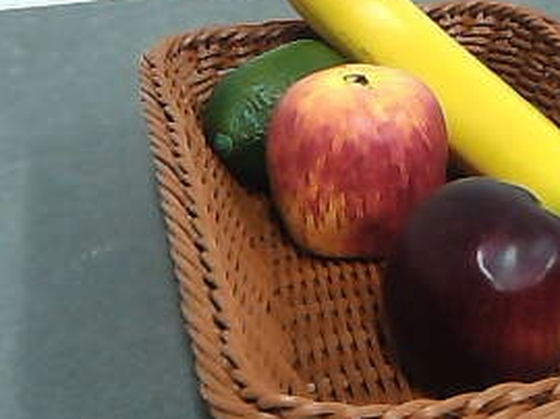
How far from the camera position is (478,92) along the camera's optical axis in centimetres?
39.0

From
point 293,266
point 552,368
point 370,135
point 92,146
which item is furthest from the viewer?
point 92,146

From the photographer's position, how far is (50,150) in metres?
0.49

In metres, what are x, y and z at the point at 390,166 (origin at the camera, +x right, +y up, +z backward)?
(0.040, 0.015, -0.336)

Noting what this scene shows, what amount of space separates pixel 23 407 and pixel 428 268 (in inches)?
5.68

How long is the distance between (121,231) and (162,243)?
0.02m

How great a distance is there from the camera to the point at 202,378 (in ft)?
0.76

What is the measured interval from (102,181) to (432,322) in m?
0.23

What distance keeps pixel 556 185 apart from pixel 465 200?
86 mm

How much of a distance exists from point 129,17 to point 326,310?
39.5 cm

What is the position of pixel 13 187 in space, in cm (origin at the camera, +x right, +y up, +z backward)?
(-12.8, 1.0, -45.6)

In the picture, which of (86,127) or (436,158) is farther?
(86,127)

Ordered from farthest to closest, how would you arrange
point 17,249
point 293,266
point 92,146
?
point 92,146 > point 17,249 > point 293,266

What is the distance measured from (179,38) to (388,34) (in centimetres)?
10.1

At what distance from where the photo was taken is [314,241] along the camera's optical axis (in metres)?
0.36

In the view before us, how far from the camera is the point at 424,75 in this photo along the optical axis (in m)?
0.40

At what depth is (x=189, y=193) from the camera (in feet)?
1.02

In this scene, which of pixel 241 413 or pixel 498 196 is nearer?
pixel 241 413

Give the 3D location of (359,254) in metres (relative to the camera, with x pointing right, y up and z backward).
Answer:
(0.031, -0.017, -0.360)

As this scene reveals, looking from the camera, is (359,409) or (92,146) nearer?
(359,409)

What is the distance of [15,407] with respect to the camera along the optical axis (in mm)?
317

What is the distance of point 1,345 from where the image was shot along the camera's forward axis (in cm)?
34.7

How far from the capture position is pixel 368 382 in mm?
309
